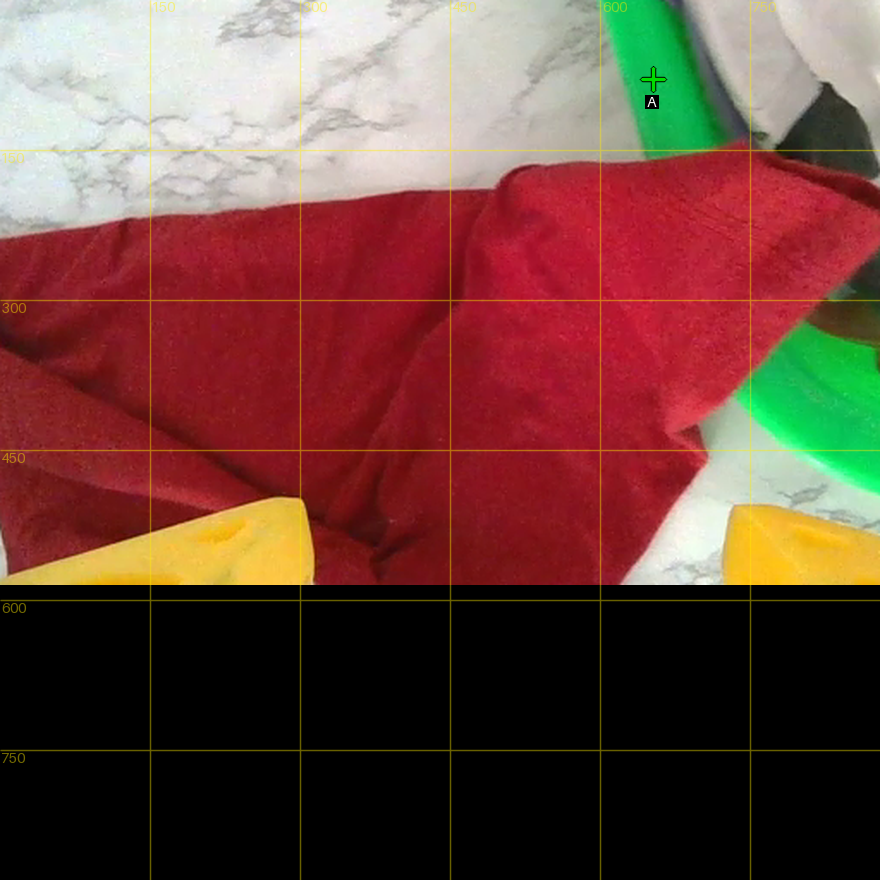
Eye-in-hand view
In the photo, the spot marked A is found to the right of the gripper.
